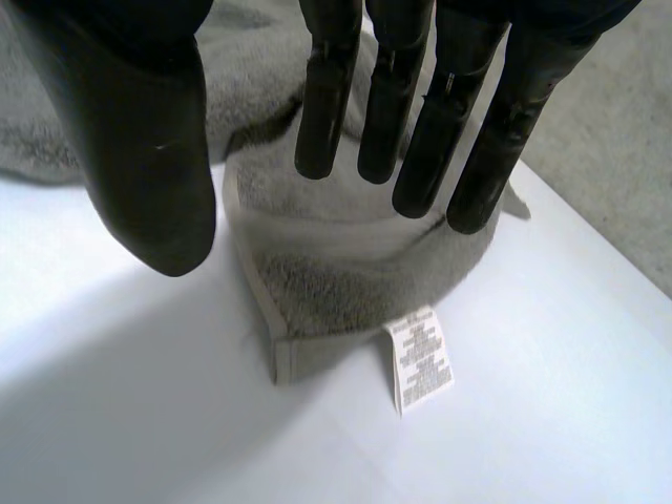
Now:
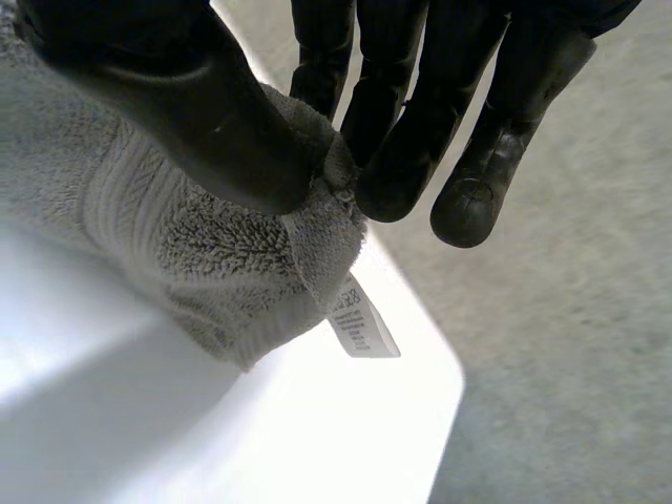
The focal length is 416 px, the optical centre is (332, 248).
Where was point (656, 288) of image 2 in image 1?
out of view
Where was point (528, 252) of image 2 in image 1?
out of view
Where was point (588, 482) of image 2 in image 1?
out of view
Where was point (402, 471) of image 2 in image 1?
out of view
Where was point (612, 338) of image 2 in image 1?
out of view
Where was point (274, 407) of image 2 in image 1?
[611, 449]
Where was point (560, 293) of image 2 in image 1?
out of view
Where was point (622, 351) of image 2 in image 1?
out of view
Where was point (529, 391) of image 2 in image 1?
out of view
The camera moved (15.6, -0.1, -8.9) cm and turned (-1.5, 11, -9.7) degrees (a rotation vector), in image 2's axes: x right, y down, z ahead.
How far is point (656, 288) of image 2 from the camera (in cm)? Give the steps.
In image 1: out of view, so can't triangulate
Depth by eye ~ 55.9 cm
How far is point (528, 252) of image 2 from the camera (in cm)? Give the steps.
In image 1: out of view, so can't triangulate
Depth by eye ~ 62.3 cm
